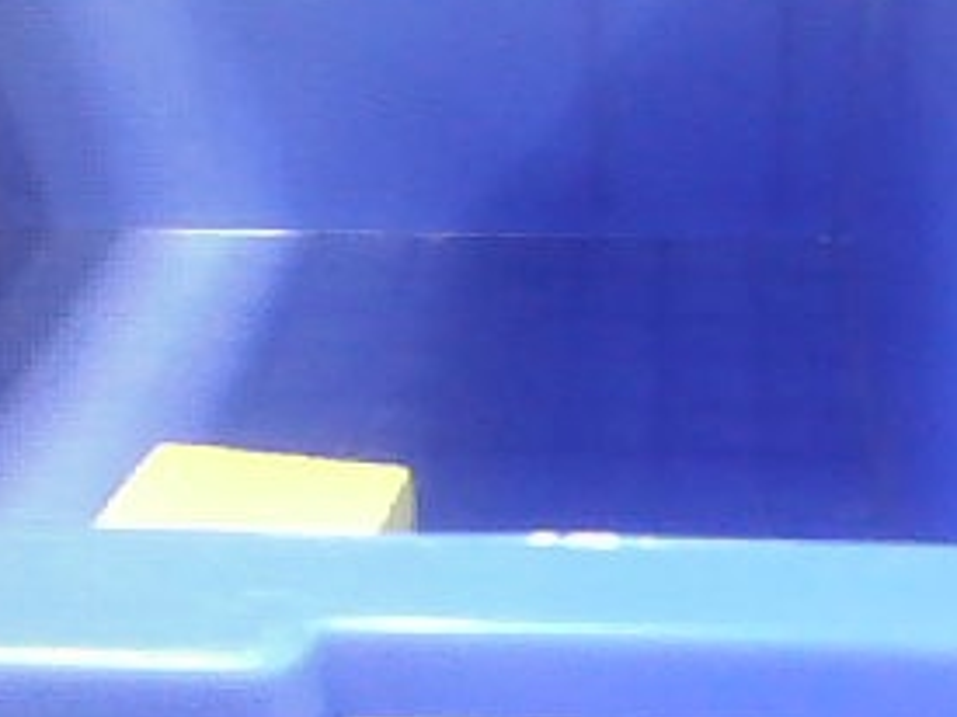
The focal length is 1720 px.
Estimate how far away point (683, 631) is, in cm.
17.1
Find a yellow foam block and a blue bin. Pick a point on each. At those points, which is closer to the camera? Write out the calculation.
Yellow foam block: pixel (186, 485), depth ≈ 38.1 cm
Blue bin: pixel (635, 144), depth ≈ 61.0 cm
Depths: 38.1 < 61.0
Closer to the camera: yellow foam block
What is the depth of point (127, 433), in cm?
51.6
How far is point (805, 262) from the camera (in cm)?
62.1
